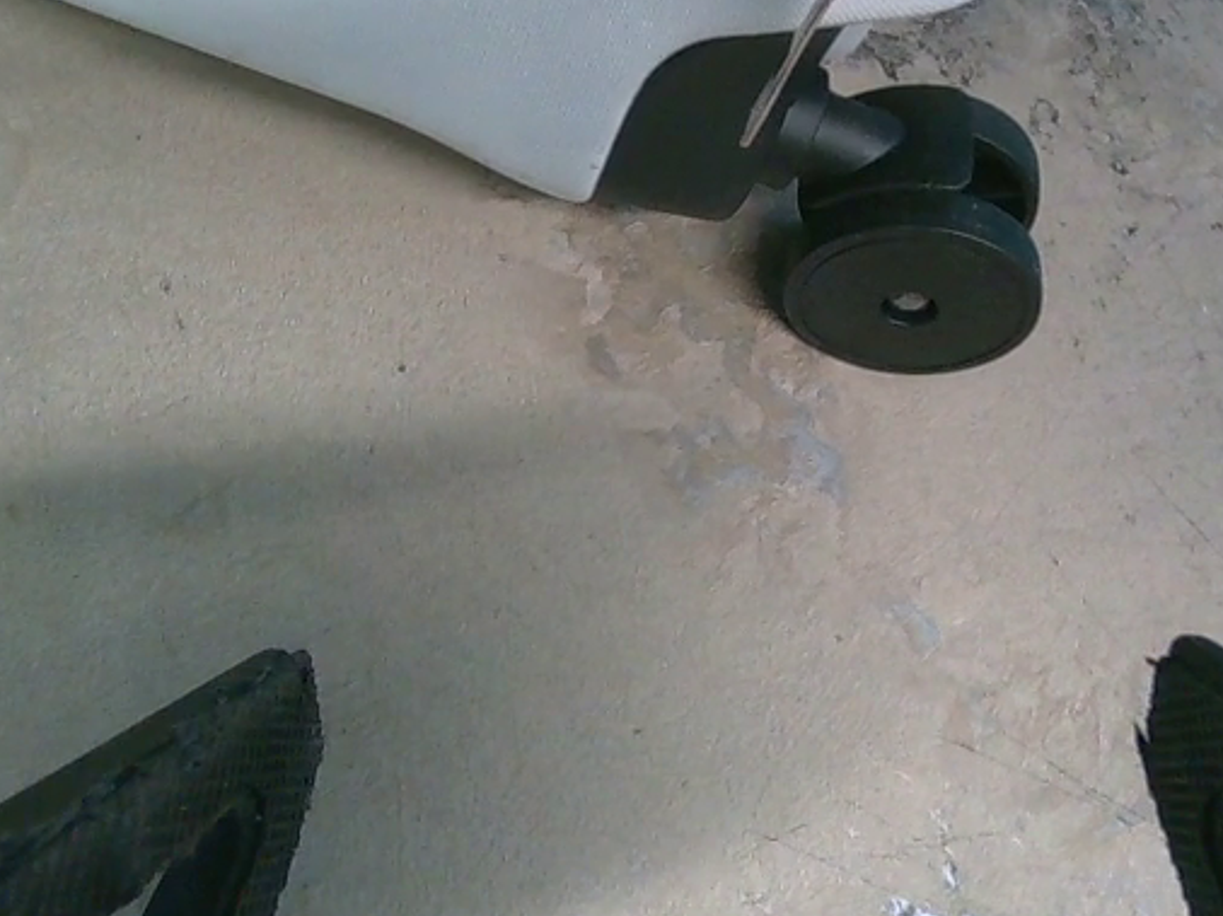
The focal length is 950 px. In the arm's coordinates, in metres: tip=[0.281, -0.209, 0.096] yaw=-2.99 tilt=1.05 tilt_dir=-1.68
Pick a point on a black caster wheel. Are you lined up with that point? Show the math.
Black caster wheel: at (909, 281)
Going straight down, the gripper lands at: (530, 783)
Error right in the picture: about 0.061 m
Error up in the picture: about 0.097 m
Picture right, in the arm's axes = (cos(yaw), sin(yaw)) = (cos(-2.99), sin(-2.99)) = (-0.989, -0.151)
Picture up, in the arm's axes = (-sin(yaw), cos(yaw)) = (0.151, -0.989)
Move = error right * picture right + error up * picture up = 0.061 * (-0.989, -0.151) + 0.097 * (0.151, -0.989) = (-0.046, -0.105) m
Goal = tip + move = (0.281, -0.209) + (-0.046, -0.105) = (0.235, -0.314) m
Length of the move = sqrt((-0.046)^2 + (-0.105)^2) = 0.115 m
Lined up (within 0.02 m)? 0.115 >= 0.02, so no
